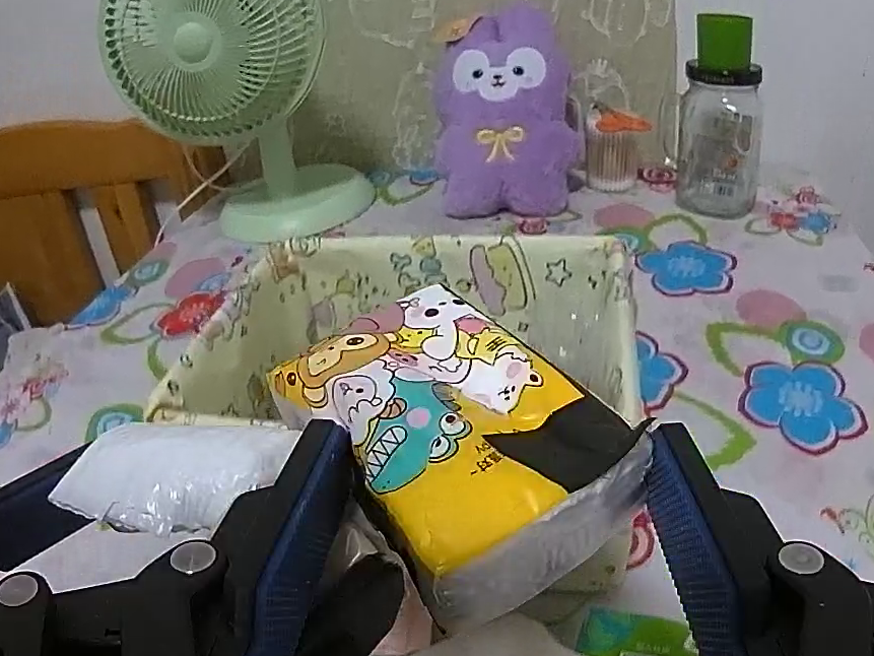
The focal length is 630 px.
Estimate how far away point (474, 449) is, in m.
0.102
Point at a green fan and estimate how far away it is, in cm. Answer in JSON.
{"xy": [210, 9], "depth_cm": 43.7}
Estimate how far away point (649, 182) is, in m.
0.647
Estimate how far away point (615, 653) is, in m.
0.196
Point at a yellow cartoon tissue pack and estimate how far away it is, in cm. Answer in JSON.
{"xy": [498, 471], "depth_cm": 9.8}
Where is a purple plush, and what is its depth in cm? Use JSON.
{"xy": [503, 150], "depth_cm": 56.6}
